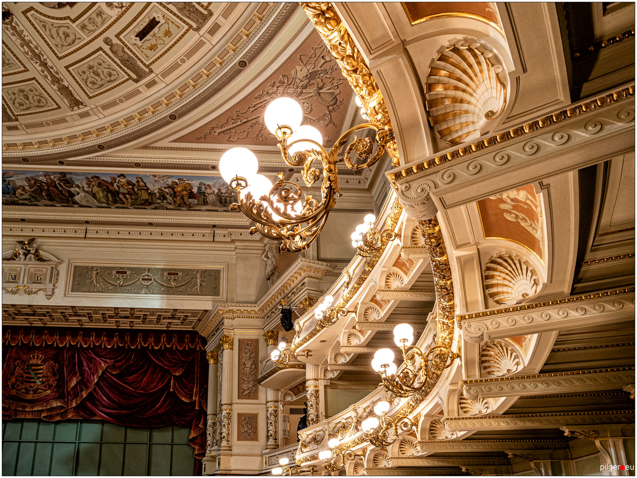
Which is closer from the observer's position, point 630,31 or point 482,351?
point 630,31

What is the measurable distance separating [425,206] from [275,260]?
1211 cm

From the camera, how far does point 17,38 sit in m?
12.5

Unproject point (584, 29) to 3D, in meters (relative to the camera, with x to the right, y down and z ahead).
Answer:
(1.08, -0.85, 2.37)

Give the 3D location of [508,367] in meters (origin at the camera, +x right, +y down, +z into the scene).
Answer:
(1.48, 1.00, 4.54)

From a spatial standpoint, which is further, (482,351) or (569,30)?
(482,351)

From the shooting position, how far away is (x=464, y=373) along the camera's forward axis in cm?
449

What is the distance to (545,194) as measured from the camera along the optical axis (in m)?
2.90

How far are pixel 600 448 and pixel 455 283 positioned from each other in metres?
3.32

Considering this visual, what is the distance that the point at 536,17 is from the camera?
2.24 metres

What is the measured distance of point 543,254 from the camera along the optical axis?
3.35 meters

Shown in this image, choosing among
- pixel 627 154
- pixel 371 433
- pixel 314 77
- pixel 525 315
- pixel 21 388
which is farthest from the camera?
pixel 21 388

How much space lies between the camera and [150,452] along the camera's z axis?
16094 mm

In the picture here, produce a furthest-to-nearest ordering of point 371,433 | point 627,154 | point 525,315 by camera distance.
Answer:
point 371,433 → point 525,315 → point 627,154

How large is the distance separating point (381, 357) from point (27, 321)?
42.7 feet

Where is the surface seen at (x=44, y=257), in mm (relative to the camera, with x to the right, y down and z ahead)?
(-6685, 450, 14242)

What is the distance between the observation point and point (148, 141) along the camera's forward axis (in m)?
13.7

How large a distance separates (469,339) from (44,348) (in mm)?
14922

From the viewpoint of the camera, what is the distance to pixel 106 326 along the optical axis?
15953mm

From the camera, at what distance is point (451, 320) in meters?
4.92

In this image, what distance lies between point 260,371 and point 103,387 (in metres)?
4.92

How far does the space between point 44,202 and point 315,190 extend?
6659mm
